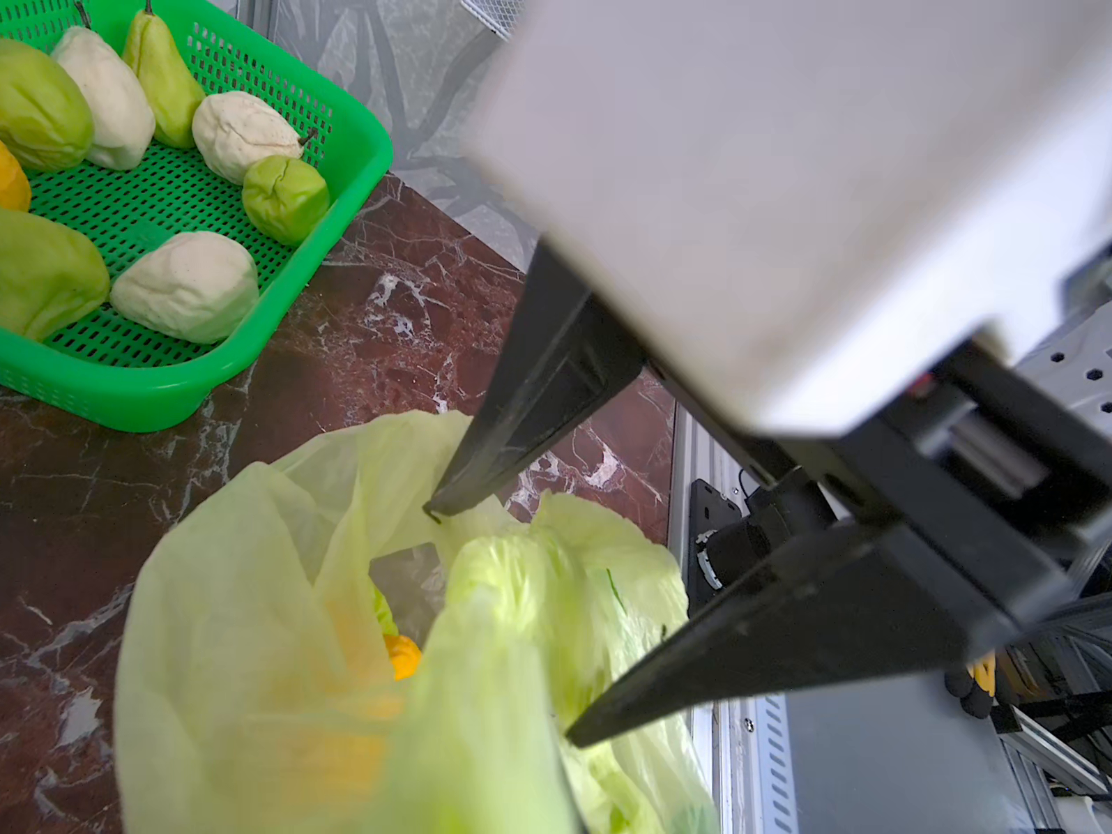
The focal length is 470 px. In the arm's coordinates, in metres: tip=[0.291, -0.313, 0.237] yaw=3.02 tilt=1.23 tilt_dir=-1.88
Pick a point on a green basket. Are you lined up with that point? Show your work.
Green basket: at (134, 378)
Going straight down, the gripper lands at: (306, 785)
Gap right in the picture ≈ -0.130 m
Gap up in the picture ≈ 0.133 m
Picture right, in the arm's axes = (cos(yaw), sin(yaw)) = (cos(3.02), sin(3.02)) = (-0.993, 0.121)
Picture up, in the arm's axes = (-sin(yaw), cos(yaw)) = (-0.121, -0.993)
Move = gap right × picture right + gap up × picture up = -0.130 × (-0.993, 0.121) + 0.133 × (-0.121, -0.993) = (0.113, -0.148) m
Target = tip + move = (0.291, -0.313) + (0.113, -0.148) = (0.404, -0.461) m
Length of the move = √(0.113² + (-0.148)²) = 0.186 m
Lined up (within 0.02 m)? 0.186 ≥ 0.02, so no
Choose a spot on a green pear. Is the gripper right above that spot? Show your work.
Green pear: at (8, 88)
Going straight down, the gripper lands at: (306, 785)
Gap right in the picture ≈ -0.273 m
Gap up in the picture ≈ 0.306 m
Picture right, in the arm's axes = (cos(yaw), sin(yaw)) = (cos(3.02), sin(3.02)) = (-0.993, 0.121)
Picture up, in the arm's axes = (-sin(yaw), cos(yaw)) = (-0.121, -0.993)
Move = gap right × picture right + gap up × picture up = -0.273 × (-0.993, 0.121) + 0.306 × (-0.121, -0.993) = (0.234, -0.337) m
Target = tip + move = (0.291, -0.313) + (0.234, -0.337) = (0.525, -0.650) m
Length of the move = √(0.234² + (-0.337)²) = 0.410 m
Lined up (within 0.02 m)? 0.410 ≥ 0.02, so no
